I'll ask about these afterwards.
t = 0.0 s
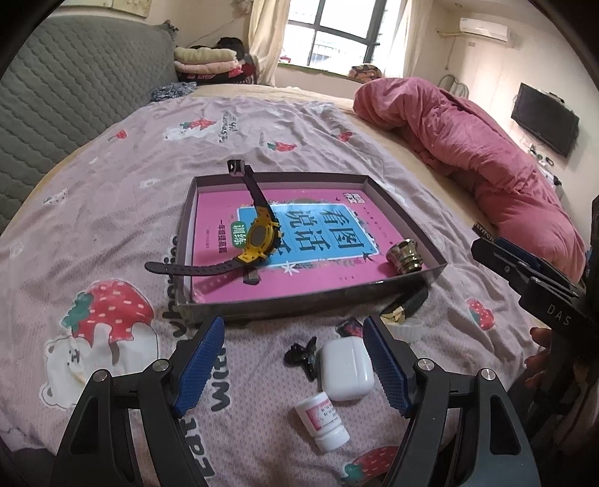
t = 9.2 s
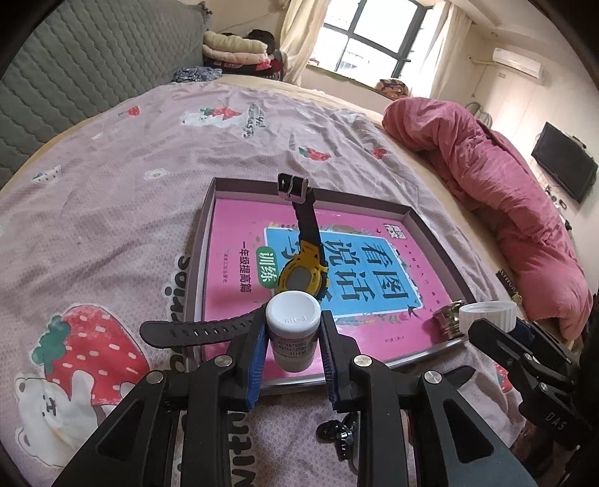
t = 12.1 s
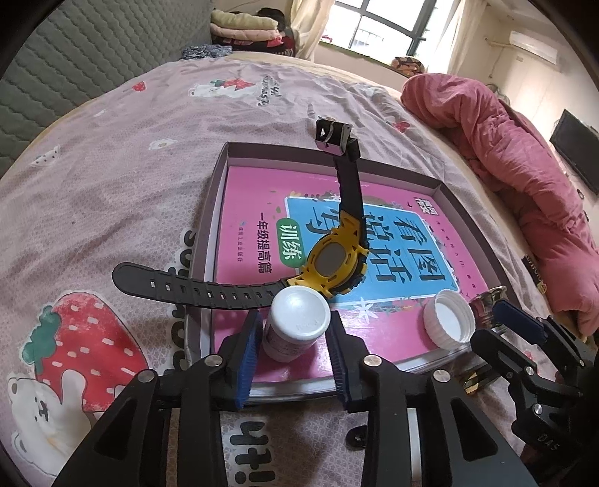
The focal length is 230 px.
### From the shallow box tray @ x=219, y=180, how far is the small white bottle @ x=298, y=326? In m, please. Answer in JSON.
{"value_m": 0.152}

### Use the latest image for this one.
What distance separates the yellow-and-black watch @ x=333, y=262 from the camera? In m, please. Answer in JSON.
{"value_m": 0.146}

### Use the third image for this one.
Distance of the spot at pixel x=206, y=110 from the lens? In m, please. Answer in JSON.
{"value_m": 0.310}

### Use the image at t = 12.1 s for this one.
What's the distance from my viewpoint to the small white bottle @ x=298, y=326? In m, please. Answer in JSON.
{"value_m": 0.094}

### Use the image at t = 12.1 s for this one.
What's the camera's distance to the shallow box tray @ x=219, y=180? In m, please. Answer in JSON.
{"value_m": 0.189}

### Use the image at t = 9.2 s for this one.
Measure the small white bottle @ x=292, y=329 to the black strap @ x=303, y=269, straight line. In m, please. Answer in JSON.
{"value_m": 0.087}

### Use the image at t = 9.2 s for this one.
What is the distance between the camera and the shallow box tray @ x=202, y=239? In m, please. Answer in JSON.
{"value_m": 0.196}

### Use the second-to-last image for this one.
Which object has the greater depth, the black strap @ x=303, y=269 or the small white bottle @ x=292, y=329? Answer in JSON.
{"value": "black strap"}

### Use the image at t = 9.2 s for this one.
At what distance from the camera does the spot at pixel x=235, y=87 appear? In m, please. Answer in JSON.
{"value_m": 0.700}

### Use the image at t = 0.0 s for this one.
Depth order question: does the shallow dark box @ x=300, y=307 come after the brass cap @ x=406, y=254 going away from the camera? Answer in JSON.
{"value": false}

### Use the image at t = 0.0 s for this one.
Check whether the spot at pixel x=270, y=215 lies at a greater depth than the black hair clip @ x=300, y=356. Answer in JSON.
{"value": true}

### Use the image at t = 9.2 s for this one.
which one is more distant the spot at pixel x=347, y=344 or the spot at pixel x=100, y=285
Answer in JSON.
{"value": "spot at pixel x=100, y=285"}

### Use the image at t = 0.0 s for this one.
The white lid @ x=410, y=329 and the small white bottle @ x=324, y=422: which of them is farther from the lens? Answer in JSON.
{"value": "white lid"}

